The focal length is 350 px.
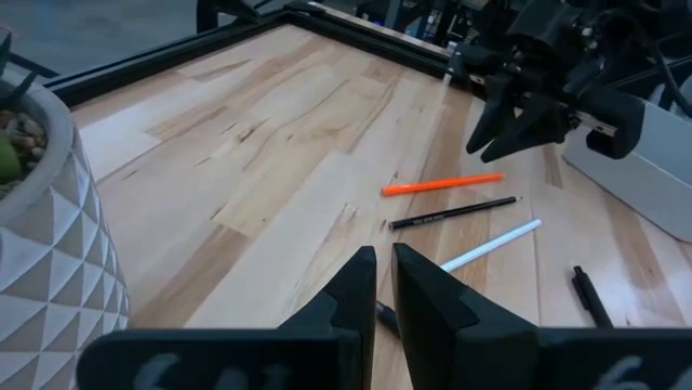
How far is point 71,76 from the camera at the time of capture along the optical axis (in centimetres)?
33.0

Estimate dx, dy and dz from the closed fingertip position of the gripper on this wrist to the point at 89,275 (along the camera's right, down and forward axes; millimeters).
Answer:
(-108, 10, 21)

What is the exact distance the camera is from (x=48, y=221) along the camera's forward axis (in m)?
0.103

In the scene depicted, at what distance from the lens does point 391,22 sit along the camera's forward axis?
6.412 ft

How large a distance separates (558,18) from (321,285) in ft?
0.935

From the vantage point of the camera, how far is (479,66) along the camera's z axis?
1.239 feet

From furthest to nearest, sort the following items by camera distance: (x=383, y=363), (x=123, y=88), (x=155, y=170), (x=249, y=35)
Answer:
(x=249, y=35) → (x=123, y=88) → (x=155, y=170) → (x=383, y=363)

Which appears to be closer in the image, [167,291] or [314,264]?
[167,291]

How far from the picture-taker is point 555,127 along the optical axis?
0.326 metres

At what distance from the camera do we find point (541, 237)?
34.3 cm

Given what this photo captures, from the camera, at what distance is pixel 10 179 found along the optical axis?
11.2cm

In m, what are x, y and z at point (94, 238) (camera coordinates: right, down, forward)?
(-0.097, 0.015, 0.132)

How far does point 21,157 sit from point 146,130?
0.750 feet

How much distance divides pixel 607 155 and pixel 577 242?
92 millimetres

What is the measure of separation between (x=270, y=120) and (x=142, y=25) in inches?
107.29

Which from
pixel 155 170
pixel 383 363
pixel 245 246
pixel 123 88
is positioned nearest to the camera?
pixel 383 363

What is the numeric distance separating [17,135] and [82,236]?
0.138 feet

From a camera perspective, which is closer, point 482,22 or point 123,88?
point 123,88

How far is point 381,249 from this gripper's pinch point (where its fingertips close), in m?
0.176

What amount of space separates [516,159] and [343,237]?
29.1 cm

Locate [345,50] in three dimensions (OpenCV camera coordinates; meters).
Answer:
(-0.007, -0.256, 0.605)

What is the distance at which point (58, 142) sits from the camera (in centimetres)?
11.4

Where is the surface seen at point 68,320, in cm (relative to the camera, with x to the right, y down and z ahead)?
(-10.0, 4.3, 12.3)

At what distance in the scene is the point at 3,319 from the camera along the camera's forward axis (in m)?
0.098

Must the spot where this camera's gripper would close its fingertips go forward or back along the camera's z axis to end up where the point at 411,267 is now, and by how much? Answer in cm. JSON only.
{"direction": "back", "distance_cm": 2.3}

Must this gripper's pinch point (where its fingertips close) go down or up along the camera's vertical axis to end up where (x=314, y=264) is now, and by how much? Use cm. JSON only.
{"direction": "down", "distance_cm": 2.9}
